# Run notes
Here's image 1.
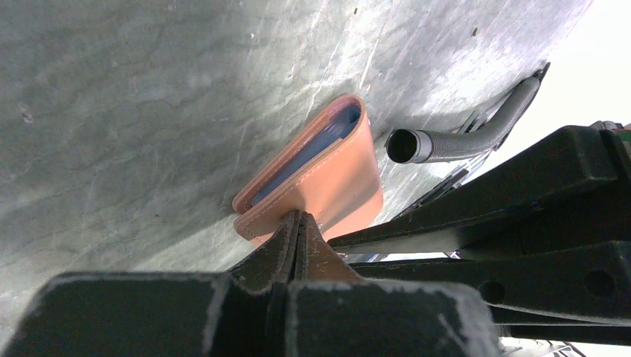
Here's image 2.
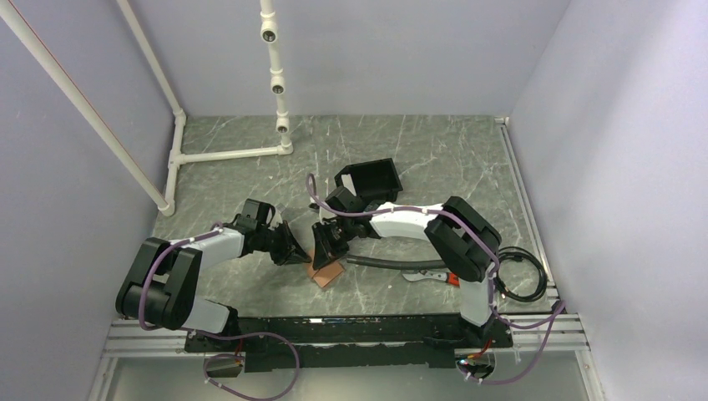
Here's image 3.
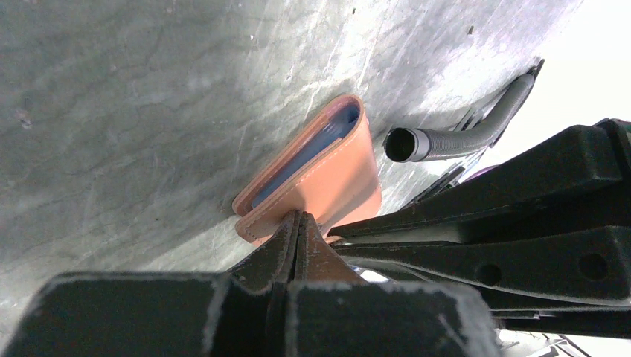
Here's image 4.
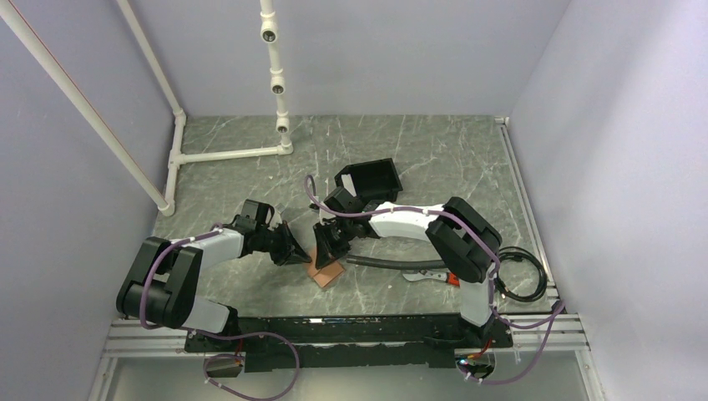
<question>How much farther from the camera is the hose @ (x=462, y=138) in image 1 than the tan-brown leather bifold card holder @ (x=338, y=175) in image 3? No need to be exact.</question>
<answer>13 cm</answer>
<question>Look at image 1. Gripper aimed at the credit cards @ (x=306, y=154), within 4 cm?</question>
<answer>yep</answer>
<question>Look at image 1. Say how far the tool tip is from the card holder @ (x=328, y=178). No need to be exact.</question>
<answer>2 cm</answer>
